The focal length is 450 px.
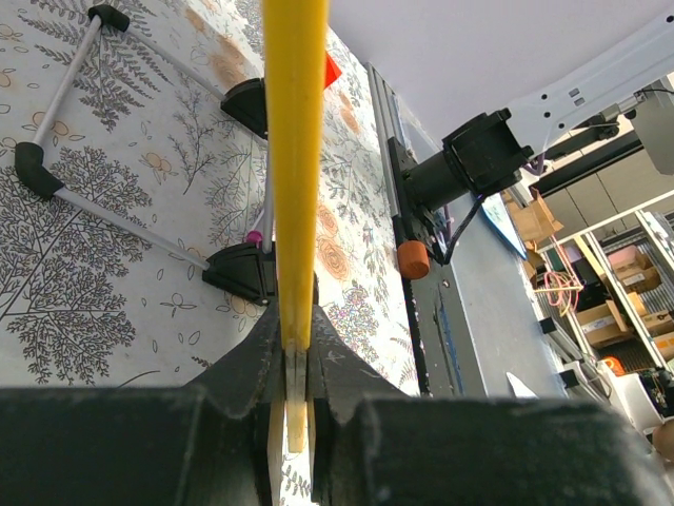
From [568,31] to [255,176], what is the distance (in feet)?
2.34

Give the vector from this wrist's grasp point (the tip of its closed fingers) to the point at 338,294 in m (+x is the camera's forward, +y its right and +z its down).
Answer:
(0.199, 0.015, 0.011)

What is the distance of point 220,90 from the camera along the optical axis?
1.145 feet

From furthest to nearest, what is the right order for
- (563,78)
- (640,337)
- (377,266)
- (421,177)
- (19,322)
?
(640,337) → (421,177) → (563,78) → (377,266) → (19,322)

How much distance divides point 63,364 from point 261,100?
24.5 centimetres

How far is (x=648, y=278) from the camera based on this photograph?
13.167 feet

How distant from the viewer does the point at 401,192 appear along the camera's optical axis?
56.7 cm

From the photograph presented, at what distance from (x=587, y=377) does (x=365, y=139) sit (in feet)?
2.27

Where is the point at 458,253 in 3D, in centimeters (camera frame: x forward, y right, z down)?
(66.8, 17.3, 0.1)

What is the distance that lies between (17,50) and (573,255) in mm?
4837

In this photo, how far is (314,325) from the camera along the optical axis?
0.383ft

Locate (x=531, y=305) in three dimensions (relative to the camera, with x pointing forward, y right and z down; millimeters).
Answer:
(926, 382, 103)

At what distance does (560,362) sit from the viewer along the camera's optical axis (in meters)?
0.90

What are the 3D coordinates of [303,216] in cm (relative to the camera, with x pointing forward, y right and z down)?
(6.6, -0.5, -0.5)

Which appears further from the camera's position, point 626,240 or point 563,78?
point 626,240

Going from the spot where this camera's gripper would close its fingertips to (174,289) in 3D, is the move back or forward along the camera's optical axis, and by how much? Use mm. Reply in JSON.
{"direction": "forward", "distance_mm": 72}

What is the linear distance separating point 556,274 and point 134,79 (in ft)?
15.28

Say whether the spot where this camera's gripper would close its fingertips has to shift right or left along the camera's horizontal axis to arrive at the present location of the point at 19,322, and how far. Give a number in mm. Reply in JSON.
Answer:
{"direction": "left", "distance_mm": 102}

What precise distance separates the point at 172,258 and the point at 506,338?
55.3cm

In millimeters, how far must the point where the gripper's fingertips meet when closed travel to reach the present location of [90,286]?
98

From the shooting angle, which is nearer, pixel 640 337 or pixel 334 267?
pixel 334 267

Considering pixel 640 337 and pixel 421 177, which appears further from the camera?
pixel 640 337

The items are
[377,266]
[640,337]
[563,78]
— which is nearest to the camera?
[377,266]

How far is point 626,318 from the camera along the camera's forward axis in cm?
394.7

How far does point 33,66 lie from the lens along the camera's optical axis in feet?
0.69

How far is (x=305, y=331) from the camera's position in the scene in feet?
0.32

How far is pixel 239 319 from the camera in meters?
0.25
